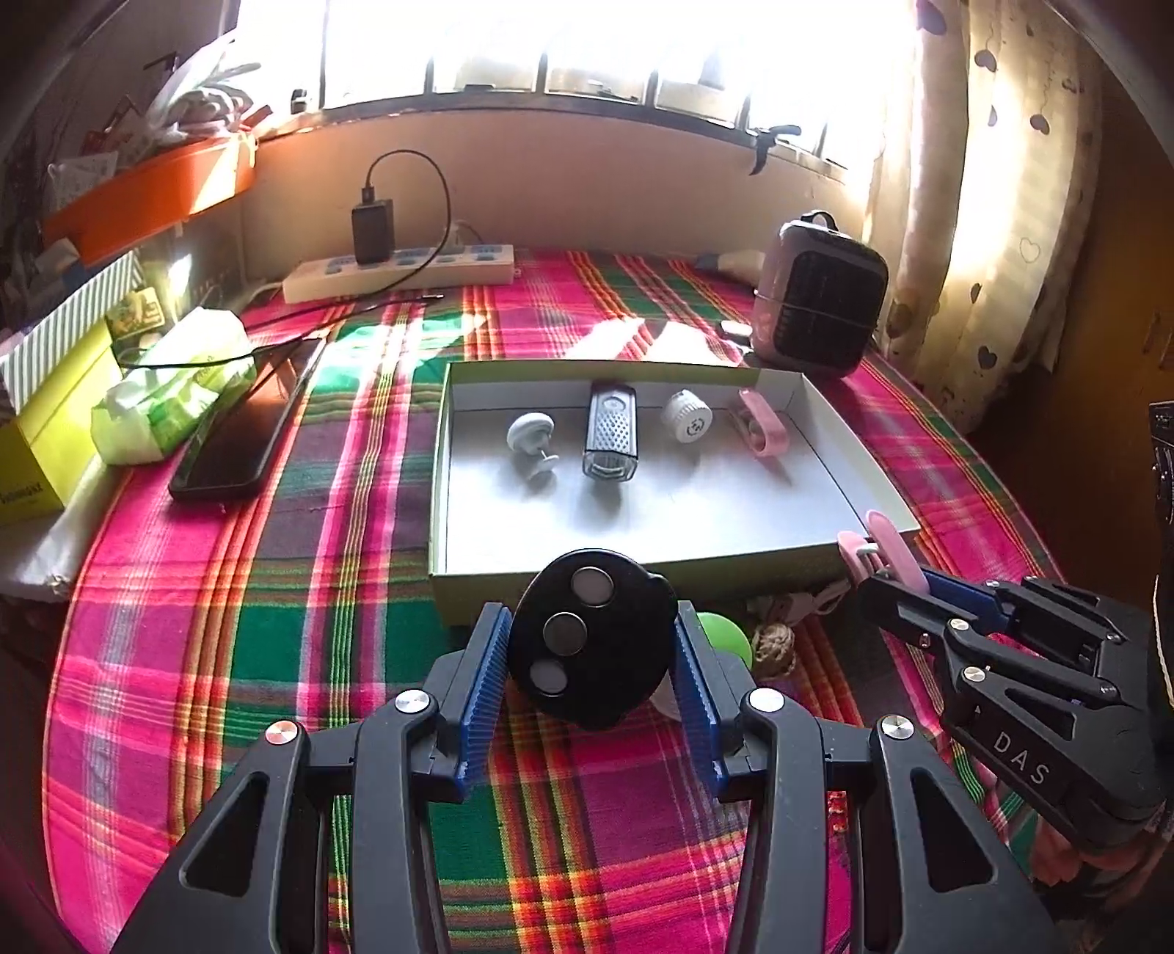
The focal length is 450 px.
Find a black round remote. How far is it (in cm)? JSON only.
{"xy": [588, 639], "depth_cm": 10.9}
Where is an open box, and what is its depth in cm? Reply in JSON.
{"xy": [470, 588], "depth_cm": 15.2}
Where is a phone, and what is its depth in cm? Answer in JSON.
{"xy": [243, 426], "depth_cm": 22.7}
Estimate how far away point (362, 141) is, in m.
0.366
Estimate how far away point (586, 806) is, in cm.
13.0
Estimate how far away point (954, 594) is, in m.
0.127
